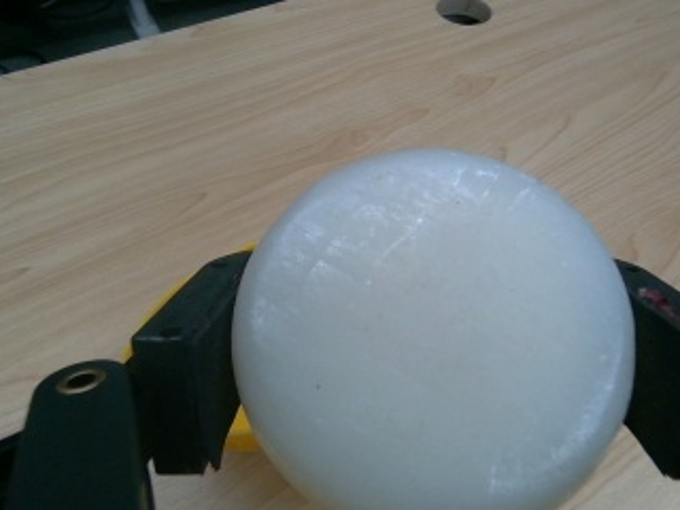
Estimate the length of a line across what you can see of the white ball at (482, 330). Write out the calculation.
Physical span ≈ 6.4 cm
Edges: (234, 330), (632, 330)
Span in the image = 632 − 234 = 398 px
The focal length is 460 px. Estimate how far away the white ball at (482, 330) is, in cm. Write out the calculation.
Distance = focal length × physical span / span in the image = 460 × 6.4 / 398 = 7.4 cm
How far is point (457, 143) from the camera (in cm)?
30.9
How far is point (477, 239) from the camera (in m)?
0.075
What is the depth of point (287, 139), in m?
0.302
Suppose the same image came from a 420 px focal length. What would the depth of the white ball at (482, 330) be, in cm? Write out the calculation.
Distance = focal length × physical span / span in the image = 420 × 6.4 / 398 = 6.8 cm
